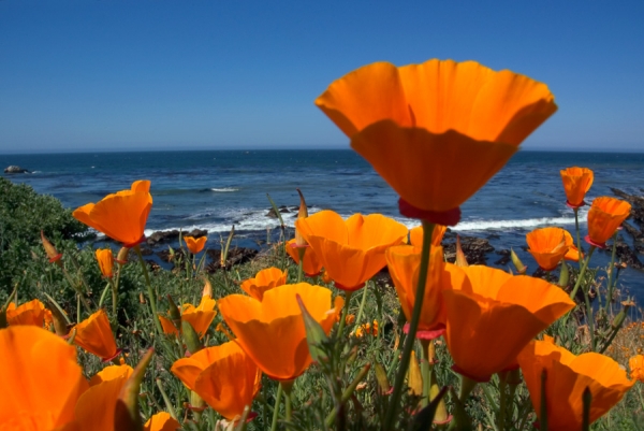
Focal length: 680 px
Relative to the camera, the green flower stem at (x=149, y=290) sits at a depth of 33.5 cm.
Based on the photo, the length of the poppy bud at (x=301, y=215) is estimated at 2.7 cm.
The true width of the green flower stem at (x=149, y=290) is 0.3 cm.
